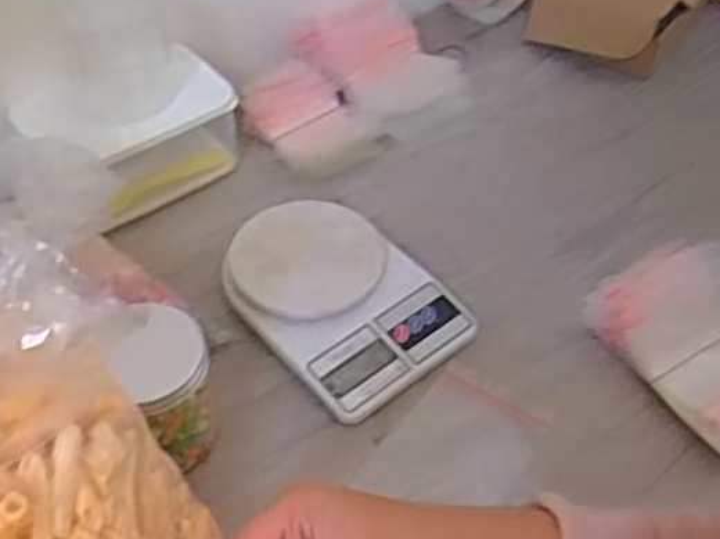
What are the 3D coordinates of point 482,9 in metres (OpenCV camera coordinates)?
(0.154, -0.326, 1.105)

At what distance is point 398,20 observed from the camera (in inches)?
38.84

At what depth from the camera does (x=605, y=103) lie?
3.303ft

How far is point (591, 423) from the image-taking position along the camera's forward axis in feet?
2.256

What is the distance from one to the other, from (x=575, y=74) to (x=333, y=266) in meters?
0.427

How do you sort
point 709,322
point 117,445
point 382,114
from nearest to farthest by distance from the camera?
point 117,445
point 709,322
point 382,114

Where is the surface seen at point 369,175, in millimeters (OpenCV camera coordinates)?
(9, -96, 896)

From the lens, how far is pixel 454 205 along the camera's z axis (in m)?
0.890

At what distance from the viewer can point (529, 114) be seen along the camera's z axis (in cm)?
97.6

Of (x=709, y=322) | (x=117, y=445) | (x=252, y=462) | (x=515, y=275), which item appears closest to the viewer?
(x=117, y=445)

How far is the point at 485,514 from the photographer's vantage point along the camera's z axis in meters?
0.397

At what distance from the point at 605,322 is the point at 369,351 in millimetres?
196

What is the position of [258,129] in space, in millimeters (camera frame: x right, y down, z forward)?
(-108, -148, 924)

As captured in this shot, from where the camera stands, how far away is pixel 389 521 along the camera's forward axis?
37.9 cm

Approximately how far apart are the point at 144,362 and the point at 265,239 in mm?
227

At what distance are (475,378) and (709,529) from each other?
30.6cm

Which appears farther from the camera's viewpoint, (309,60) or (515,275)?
(309,60)

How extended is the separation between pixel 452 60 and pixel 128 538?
678 millimetres

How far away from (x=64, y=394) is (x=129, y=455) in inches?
2.06

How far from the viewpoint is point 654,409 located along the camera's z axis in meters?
0.693

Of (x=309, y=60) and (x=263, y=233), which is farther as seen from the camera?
(x=309, y=60)

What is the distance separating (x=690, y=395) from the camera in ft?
2.289

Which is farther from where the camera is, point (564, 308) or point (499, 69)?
point (499, 69)
